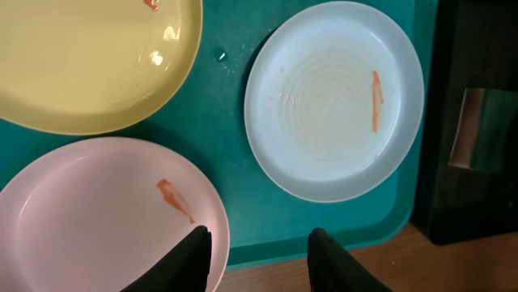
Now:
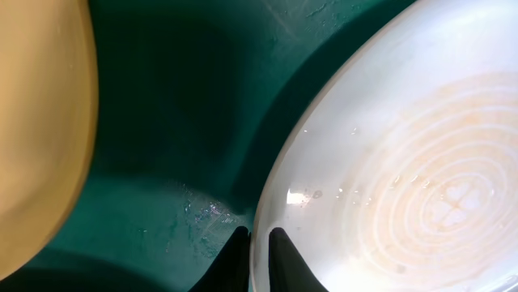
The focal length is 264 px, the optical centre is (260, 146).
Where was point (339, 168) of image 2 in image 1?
[279, 90]
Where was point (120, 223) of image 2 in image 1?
[186, 114]
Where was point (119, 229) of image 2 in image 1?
[185, 117]
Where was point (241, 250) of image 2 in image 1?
on the gripper
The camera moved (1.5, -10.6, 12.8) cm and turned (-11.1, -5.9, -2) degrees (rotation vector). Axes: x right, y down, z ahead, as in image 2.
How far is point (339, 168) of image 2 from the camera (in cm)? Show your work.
Same point in image 1: (279, 90)
Lens distortion: small
Corrected for the turn = (279, 90) rotated by (11.1, 5.9, 2) degrees = (312, 34)
Parallax in y = 34 - 168 = -134 px
Pixels from centre = 34 - 146 = -112 px
Depth = (focal length * move down - pixels from centre * move ahead) / parallax = (264 * (-10.6) - (-112) * 12.8) / (-134) = (-2798.4 - (-1433.6)) / (-134) = -1364.8 / (-134) = 10.2 cm
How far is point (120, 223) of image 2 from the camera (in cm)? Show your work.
Same point in image 1: (186, 114)
Lens distortion: small
Corrected for the turn = (186, 114) rotated by (11.1, 5.9, 2) degrees = (214, 59)
Parallax in y = 59 - 223 = -164 px
Pixels from centre = 59 - 146 = -87 px
Depth = (focal length * move down - pixels from centre * move ahead) / parallax = (264 * (-10.6) - (-87) * 12.8) / (-164) = (-2798.4 - (-1113.6)) / (-164) = -1684.8 / (-164) = 10.3 cm
